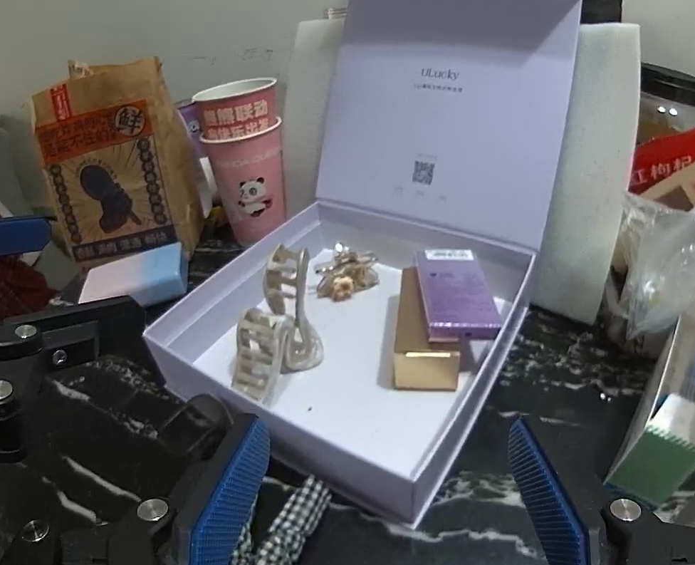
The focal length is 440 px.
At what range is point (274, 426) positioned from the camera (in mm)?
243

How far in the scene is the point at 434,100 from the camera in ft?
1.163

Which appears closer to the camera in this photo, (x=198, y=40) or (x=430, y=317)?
(x=430, y=317)

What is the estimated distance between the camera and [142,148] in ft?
1.332

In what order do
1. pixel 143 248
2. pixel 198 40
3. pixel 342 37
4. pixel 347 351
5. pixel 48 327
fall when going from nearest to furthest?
pixel 48 327 < pixel 347 351 < pixel 342 37 < pixel 143 248 < pixel 198 40

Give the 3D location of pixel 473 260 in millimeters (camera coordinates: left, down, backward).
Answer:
(-99, -18, -337)

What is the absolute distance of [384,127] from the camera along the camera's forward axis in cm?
38.6

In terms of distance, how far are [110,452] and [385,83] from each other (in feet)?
1.280

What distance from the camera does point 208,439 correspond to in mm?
243

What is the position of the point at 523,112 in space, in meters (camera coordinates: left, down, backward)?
(-0.138, -0.139, -0.315)

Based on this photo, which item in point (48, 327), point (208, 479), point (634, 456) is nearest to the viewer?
point (208, 479)

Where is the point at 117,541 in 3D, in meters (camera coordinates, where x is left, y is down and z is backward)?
(0.045, 0.048, -0.064)

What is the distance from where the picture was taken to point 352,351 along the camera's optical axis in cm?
34.5

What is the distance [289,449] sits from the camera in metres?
0.250

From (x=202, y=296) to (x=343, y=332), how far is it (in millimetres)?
120

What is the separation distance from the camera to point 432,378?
294 millimetres

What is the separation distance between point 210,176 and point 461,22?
15.05 inches

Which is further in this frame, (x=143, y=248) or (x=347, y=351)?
(x=143, y=248)

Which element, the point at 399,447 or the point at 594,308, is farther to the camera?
the point at 594,308

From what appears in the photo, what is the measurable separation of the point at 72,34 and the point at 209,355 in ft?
2.800

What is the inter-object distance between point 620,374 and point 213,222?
0.478m

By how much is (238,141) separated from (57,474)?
340 millimetres

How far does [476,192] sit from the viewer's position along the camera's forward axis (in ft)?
1.152
